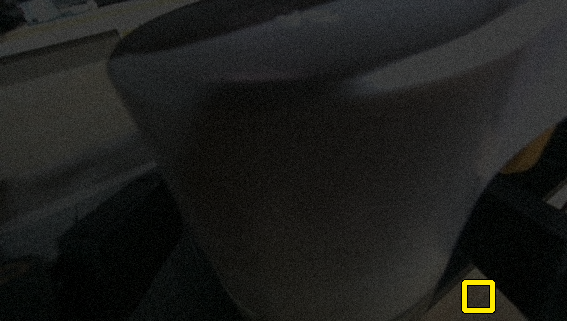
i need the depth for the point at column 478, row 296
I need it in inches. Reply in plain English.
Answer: The camera is 9.2 inches from the point at column 478, row 296.
